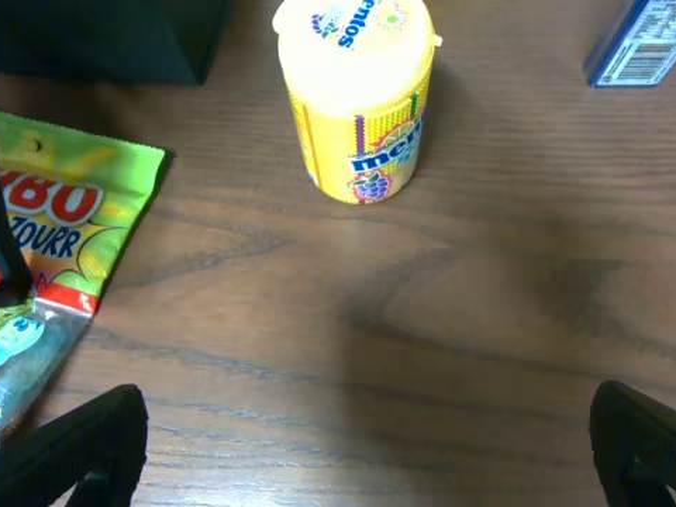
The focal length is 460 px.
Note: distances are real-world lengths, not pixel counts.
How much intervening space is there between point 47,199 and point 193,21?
119mm

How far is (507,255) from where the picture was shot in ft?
0.705

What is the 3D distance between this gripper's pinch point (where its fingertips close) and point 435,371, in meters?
0.111

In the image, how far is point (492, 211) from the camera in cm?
22.4

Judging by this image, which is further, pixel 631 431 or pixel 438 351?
pixel 438 351

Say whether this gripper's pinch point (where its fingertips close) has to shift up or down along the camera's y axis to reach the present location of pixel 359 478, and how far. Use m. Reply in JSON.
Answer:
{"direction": "down", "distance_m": 0.057}

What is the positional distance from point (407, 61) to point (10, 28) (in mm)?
217

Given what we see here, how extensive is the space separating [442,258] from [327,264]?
0.055m

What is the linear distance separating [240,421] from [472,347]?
10.6cm

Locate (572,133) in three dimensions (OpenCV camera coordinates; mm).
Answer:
(126, -65, 237)

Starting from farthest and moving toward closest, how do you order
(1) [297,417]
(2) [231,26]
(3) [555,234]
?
(2) [231,26] > (3) [555,234] > (1) [297,417]

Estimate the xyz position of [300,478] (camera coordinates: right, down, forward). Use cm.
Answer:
(-1.5, 9.1, 18.6)

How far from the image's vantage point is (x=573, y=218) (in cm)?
21.9

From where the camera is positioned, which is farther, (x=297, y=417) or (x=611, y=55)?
(x=611, y=55)

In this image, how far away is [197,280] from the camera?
0.222m

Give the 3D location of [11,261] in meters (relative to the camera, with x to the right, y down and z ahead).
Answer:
(-0.132, 0.003, 0.191)

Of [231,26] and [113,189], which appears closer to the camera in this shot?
[113,189]

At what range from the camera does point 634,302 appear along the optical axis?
0.661 ft

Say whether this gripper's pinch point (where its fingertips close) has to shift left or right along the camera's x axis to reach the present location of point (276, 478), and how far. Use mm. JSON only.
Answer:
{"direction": "left", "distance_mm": 29}

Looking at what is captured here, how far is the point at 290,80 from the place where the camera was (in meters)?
0.163

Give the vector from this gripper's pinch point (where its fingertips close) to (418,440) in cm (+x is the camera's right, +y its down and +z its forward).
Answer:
(2.9, 4.3, 9.3)

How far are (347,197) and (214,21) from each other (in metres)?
0.147

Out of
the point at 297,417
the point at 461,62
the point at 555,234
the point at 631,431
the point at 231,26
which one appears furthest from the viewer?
the point at 231,26

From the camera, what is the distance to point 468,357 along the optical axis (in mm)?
199

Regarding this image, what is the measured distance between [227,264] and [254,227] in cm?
2.2

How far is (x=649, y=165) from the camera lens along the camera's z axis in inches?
8.94

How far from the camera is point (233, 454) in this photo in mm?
192
